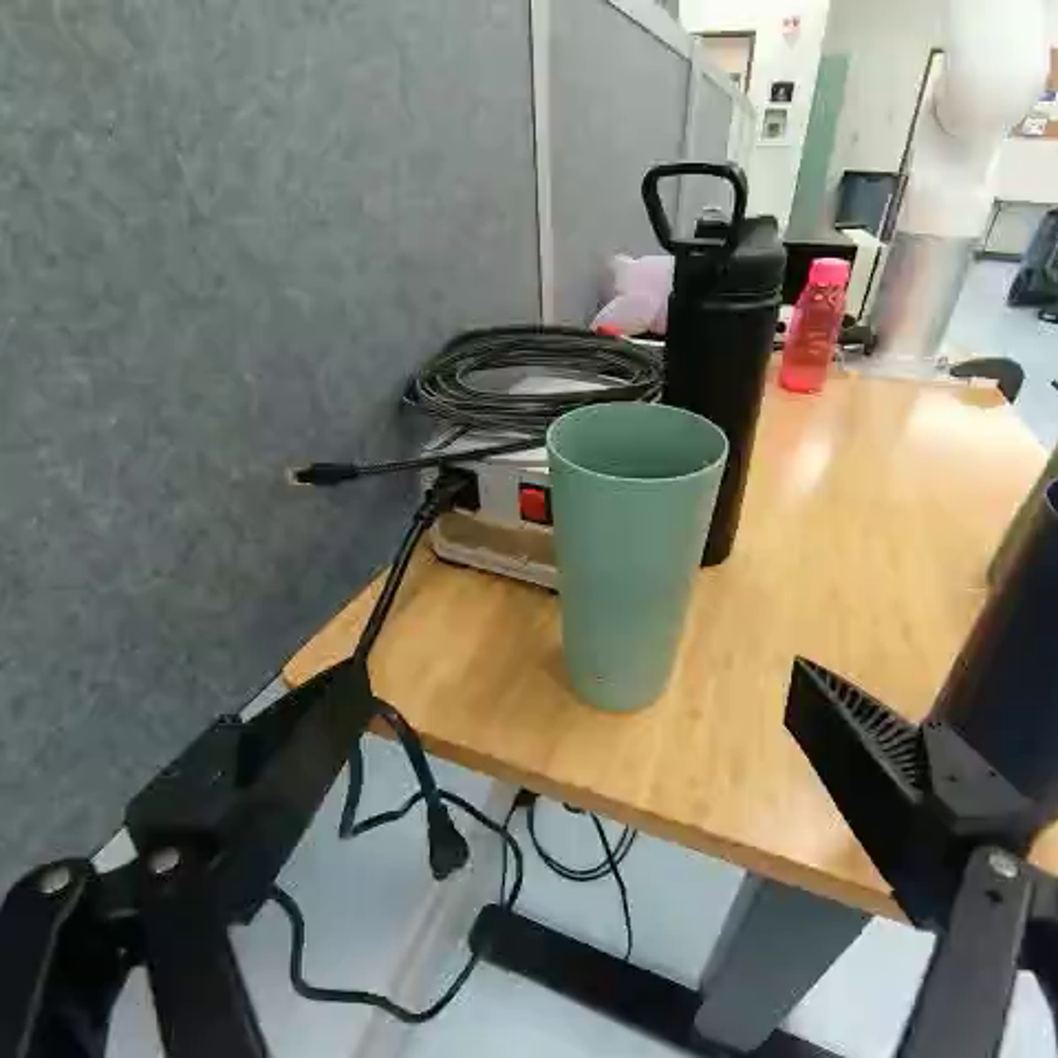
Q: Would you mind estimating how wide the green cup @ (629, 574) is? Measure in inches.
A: Just about 2.9 in.
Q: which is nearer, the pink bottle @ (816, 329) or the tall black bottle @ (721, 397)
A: Going with the tall black bottle.
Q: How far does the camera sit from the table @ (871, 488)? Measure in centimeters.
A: It's roughly 56.0 cm from the lens.
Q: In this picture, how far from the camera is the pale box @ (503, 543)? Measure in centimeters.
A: Somewhere near 40.9 cm.
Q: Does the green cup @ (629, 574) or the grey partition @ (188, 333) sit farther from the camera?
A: The grey partition is farther.
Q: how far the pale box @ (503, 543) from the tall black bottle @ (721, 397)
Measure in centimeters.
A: It's about 19.1 cm.
